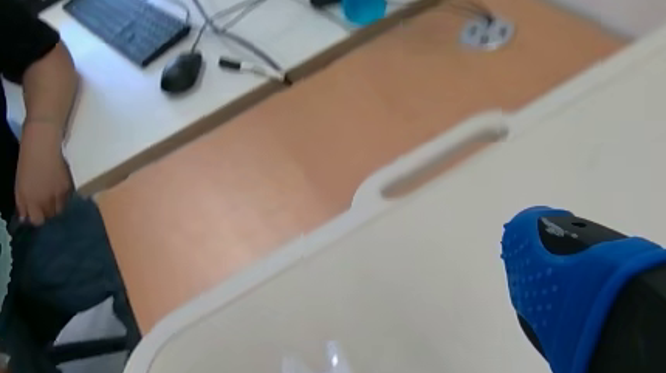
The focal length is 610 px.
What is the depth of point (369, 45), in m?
0.916
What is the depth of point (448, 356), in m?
0.337
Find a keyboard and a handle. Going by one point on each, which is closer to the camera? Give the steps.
Keyboard: pixel (126, 22), depth ~ 115.4 cm
Handle: pixel (487, 127), depth ~ 44.7 cm
Compare the depths: 44.7 < 115.4
Answer: handle
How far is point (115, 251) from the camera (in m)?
0.800
